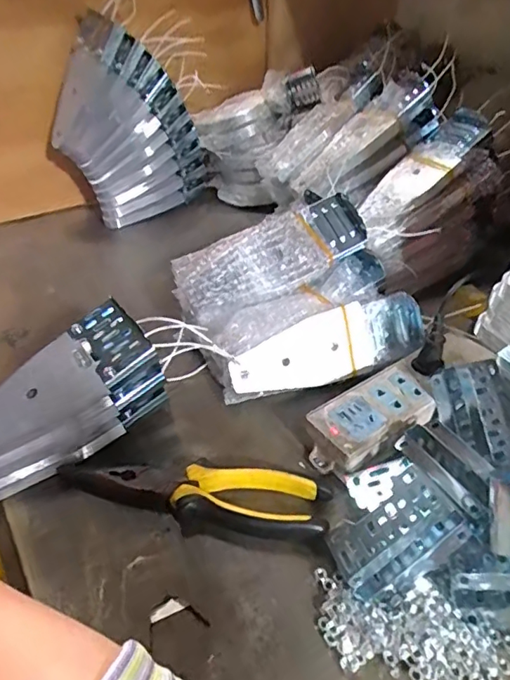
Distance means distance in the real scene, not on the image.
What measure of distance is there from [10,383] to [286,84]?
53.8cm

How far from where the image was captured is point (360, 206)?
568 millimetres

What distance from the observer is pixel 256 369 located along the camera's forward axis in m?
0.437

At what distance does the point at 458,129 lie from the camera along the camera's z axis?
0.567m

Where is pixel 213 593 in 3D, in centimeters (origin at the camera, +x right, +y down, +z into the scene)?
(-2.6, 15.7, 31.8)

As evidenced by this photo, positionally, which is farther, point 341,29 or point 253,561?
point 341,29

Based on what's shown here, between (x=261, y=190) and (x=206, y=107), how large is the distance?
0.137 meters

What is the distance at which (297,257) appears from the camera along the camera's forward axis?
1.590 feet

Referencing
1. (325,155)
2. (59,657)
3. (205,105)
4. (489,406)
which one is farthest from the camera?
(205,105)

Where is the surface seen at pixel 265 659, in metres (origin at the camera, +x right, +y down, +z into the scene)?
(0.006, 0.179, 0.288)

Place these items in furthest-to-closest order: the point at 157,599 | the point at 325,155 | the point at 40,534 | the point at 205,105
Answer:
1. the point at 205,105
2. the point at 325,155
3. the point at 40,534
4. the point at 157,599

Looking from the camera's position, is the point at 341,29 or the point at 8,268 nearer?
the point at 8,268

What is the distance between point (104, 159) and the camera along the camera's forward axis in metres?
0.673

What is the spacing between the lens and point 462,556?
12.34 inches

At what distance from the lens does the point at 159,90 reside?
66.0 centimetres

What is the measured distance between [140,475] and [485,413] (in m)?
0.261

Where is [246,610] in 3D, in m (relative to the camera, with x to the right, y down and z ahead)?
(-0.005, 0.163, 0.309)

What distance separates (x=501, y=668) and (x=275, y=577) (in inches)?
5.28

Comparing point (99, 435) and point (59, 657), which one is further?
point (99, 435)

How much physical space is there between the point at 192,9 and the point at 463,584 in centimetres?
83.3

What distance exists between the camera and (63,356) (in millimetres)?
392

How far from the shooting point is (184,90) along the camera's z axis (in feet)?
2.256

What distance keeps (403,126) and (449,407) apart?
332 mm
